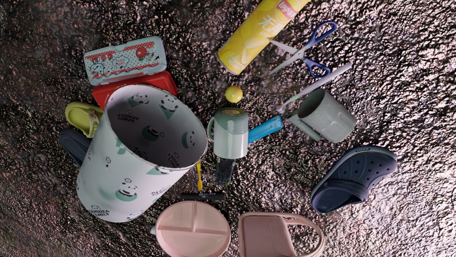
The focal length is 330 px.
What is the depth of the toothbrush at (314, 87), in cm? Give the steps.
Edges: (277, 111), (350, 63)
True span parallel to the image plane ≈ 19.5 cm
Span in pixels = √((350 - 277)² + (111 - 63)²) = 87 px
Depth = focal length × true span / span in pixels = 330 × 19.5 / 87 = 74.0 cm
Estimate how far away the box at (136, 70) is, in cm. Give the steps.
Edges: (88, 79), (166, 60)
True span parallel to the image plane ≈ 18.9 cm
Span in pixels = √((166 - 88)² + (79 - 60)²) = 80 px
Depth = focal length × true span / span in pixels = 330 × 18.9 / 80 = 78.0 cm
